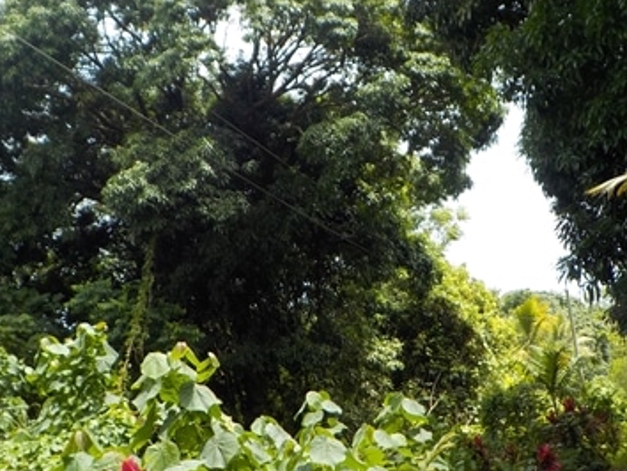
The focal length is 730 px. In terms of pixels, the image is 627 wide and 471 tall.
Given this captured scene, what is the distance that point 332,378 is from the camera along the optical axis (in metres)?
13.5

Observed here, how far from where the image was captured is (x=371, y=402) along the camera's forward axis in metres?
14.1

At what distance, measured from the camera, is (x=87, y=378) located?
4627mm

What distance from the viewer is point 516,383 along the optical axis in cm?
1183

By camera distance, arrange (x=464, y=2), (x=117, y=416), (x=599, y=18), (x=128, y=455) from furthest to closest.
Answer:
1. (x=464, y=2)
2. (x=599, y=18)
3. (x=117, y=416)
4. (x=128, y=455)

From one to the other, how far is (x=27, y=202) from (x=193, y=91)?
3304mm

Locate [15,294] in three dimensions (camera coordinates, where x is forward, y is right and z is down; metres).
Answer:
(11.04, -4.49, 0.90)

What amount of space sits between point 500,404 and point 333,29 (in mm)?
6504

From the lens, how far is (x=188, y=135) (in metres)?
11.2

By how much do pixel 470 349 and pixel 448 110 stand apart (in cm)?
637

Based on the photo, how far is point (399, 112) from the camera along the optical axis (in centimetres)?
1171

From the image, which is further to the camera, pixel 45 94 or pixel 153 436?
pixel 45 94

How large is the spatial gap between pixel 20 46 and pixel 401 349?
31.0ft

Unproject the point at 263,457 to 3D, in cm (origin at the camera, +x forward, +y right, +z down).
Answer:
(282, -20, 87)

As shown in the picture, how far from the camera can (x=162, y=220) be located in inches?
422

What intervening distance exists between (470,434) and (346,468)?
29.3 feet

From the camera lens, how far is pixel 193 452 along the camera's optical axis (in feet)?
10.2

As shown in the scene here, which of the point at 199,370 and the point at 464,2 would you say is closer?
the point at 199,370

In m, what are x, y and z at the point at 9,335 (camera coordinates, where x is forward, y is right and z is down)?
(9.13, -3.79, 1.26)

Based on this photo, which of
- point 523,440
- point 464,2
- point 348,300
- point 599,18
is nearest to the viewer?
point 599,18

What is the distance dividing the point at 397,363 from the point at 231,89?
628 cm

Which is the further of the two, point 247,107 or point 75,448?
point 247,107

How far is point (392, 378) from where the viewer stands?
50.5 ft
